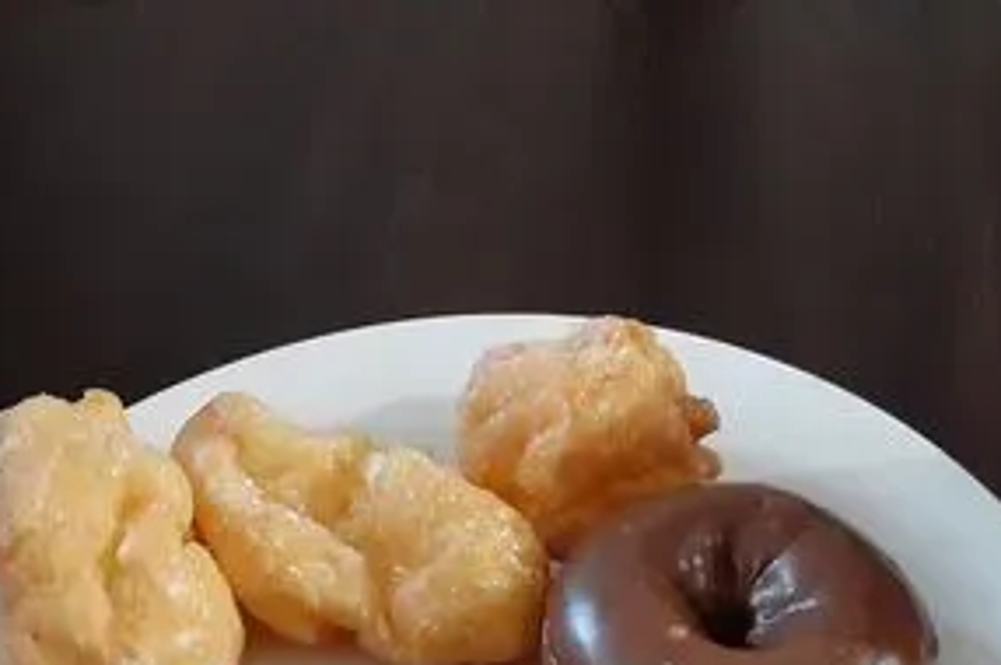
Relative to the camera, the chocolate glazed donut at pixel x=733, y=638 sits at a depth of 719 mm.
